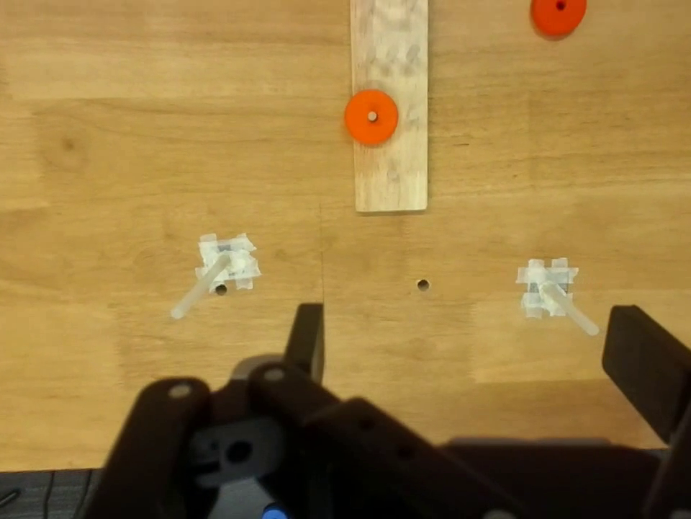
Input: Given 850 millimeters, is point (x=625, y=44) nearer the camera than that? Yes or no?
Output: Yes.
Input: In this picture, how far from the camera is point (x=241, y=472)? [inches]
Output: 4.6 inches.
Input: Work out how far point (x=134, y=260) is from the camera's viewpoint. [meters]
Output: 0.414 meters.
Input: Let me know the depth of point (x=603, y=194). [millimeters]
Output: 401 millimeters.
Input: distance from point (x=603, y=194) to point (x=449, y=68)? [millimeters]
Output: 153 millimeters.
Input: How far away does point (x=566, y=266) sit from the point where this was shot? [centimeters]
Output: 41.3 centimeters.
